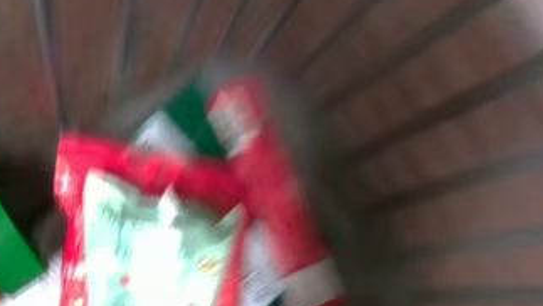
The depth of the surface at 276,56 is 35.7 centimeters.
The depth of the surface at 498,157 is 26.9 centimeters.
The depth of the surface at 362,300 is 35.3 centimeters.
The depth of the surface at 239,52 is 35.2 centimeters.
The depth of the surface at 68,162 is 28.3 centimeters.
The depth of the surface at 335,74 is 33.0 centimeters.
